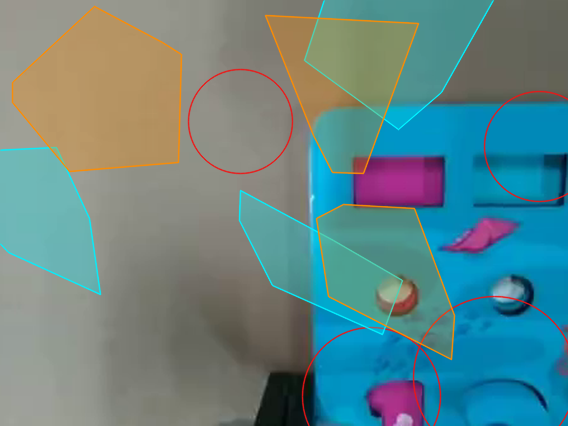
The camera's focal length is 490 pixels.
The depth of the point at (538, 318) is 13.3 centimetres.
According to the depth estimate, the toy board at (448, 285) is 13.4 centimetres from the camera.
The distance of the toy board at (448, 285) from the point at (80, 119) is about 11.5 centimetres.
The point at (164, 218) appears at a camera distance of 15.1 centimetres.
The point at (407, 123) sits 12.8 centimetres from the camera.
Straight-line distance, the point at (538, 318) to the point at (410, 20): 9.1 centimetres.
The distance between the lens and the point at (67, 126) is 14.8 centimetres.
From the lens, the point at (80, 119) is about 14.7 centimetres away.
